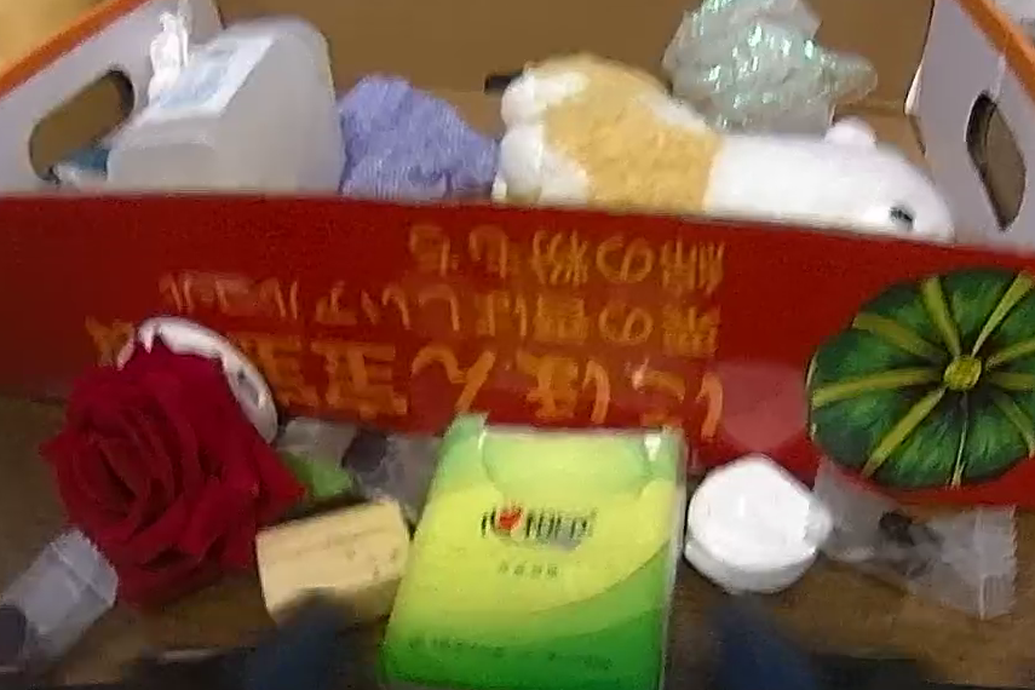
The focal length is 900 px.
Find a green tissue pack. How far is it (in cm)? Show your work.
Location: (532, 607)
Edge pixels: (408, 567), (670, 594)
Apparent size = √((670 − 408)² + (594 − 567)²) = 263 px
Physical size ≈ 4.7 cm
Depth = focal length × physical size ÷ apparent size = 900 × 4.7 ÷ 263 = 16.1 cm
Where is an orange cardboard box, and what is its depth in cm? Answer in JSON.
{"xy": [962, 371], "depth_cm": 16.3}
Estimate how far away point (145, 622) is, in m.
0.177
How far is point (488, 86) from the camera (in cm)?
37.9
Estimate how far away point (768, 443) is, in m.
0.187
